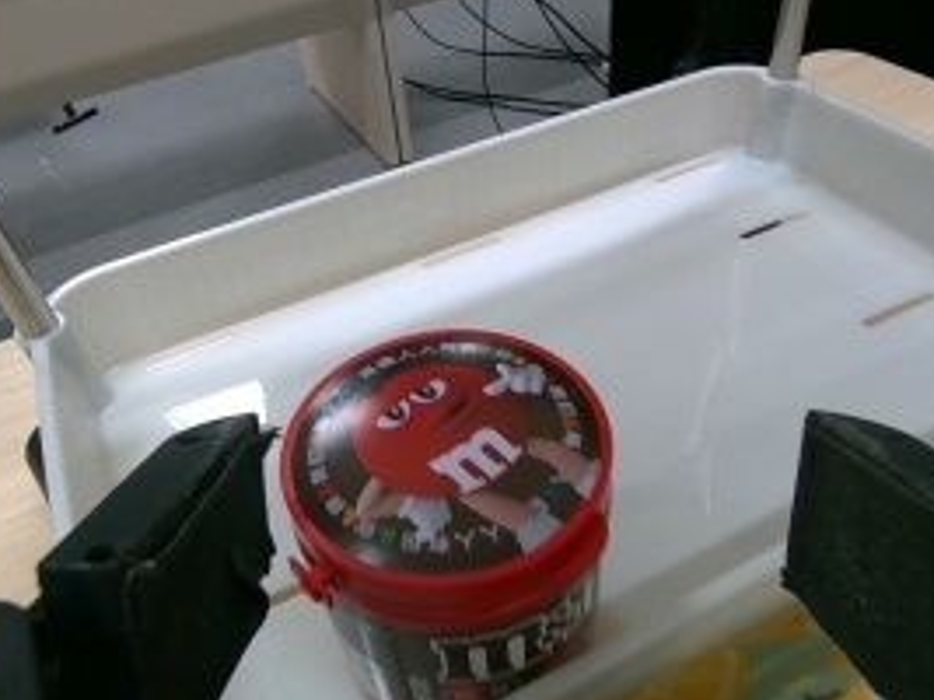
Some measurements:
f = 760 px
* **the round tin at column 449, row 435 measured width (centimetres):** 6
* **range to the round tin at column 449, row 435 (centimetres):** 14
